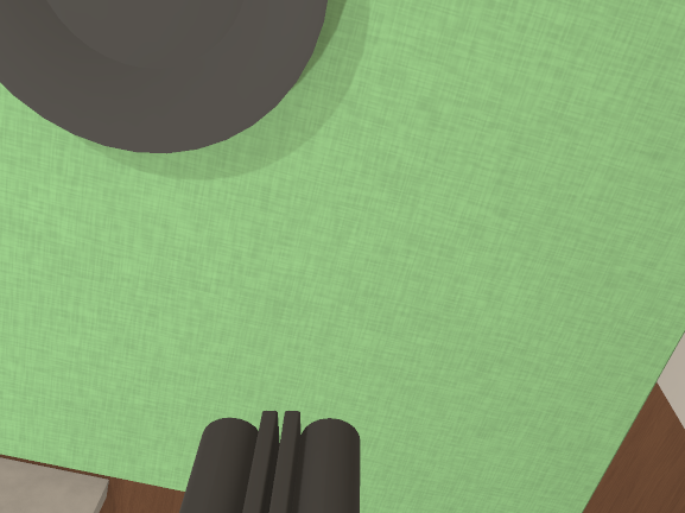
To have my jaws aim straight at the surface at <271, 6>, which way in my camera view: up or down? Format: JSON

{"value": "up"}

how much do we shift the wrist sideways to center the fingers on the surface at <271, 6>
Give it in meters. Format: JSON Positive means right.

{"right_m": -0.031}

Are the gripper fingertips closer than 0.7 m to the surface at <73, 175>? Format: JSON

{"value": true}

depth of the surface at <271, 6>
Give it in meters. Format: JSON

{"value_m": 0.304}

